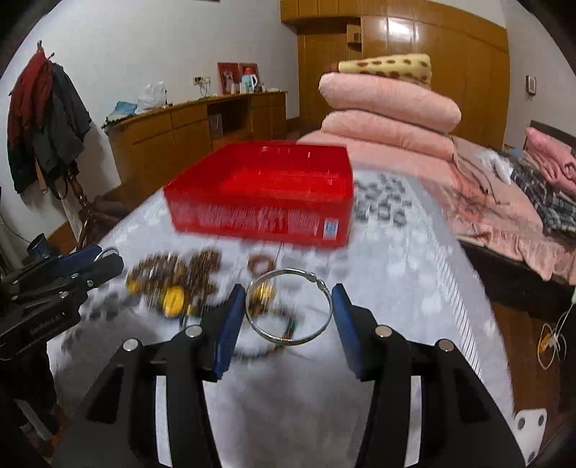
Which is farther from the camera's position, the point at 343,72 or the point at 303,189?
the point at 343,72

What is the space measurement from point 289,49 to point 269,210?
4065 millimetres

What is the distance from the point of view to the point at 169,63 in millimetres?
1388

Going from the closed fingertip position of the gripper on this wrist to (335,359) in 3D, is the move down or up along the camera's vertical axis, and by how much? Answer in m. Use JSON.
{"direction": "down", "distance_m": 0.060}

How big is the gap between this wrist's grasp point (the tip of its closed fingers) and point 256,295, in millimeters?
74

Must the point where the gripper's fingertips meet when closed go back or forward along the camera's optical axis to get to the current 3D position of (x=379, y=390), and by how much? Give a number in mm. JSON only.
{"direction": "back", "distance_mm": 80}

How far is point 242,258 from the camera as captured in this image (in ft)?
0.817

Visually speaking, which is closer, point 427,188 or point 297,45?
point 427,188

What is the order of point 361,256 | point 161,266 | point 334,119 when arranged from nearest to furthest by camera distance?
point 161,266, point 361,256, point 334,119

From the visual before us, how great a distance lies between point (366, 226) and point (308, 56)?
4.126 m

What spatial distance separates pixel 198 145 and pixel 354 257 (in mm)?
1830

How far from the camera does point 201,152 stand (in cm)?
171.4

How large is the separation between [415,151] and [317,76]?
3348 mm

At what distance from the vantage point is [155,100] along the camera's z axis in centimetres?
122.4

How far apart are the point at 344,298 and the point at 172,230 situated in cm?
28.0

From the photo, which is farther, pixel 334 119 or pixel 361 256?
pixel 334 119

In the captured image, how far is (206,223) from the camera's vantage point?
0.269 m

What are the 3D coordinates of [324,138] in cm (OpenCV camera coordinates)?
(15.6, -42.4, 89.2)

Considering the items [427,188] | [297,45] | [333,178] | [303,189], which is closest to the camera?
[303,189]

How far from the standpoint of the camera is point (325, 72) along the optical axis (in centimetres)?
83.7

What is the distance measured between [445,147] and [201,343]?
1.036 meters

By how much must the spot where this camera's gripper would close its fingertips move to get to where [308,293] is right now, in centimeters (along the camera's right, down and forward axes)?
(1.8, 1.9, 7.8)

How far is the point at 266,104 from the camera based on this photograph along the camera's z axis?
224.5 cm

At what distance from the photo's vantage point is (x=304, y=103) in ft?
11.599

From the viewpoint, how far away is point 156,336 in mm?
162

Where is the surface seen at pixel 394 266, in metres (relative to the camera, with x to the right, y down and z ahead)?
(0.118, 0.034, 0.228)

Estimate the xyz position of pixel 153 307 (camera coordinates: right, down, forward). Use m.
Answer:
(-0.138, 0.072, 0.186)
